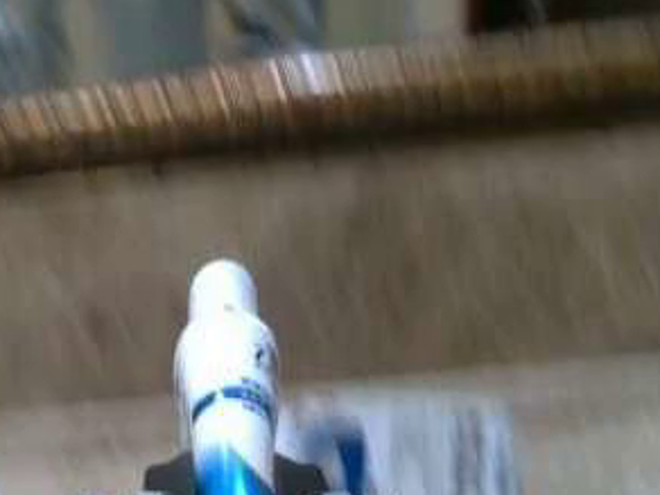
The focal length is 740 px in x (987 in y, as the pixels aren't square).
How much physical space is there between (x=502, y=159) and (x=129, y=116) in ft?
0.827

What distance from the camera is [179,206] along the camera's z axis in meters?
0.506

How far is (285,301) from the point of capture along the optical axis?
0.524 meters

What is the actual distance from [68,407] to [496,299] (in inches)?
12.22

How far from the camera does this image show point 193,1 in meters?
1.284

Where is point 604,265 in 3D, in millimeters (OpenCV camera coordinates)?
(183, 9, 545)

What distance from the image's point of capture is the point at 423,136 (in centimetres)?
51.7

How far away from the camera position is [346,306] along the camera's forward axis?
1.736 feet

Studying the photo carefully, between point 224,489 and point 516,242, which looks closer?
point 224,489

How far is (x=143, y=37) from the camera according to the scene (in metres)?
1.261

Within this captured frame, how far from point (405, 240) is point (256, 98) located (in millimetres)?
128

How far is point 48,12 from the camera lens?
137.1cm

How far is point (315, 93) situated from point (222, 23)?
90.7cm

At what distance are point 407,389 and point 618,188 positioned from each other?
173 millimetres

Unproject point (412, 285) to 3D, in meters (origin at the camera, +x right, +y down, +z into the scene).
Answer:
(0.054, 0.020, 0.532)

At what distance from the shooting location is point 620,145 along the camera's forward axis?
0.533 m

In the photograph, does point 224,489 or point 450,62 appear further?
point 450,62

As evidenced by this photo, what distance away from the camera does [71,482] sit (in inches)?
17.46

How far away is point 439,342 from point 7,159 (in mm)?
317

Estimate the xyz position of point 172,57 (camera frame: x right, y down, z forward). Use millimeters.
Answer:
(-284, -256, 1297)
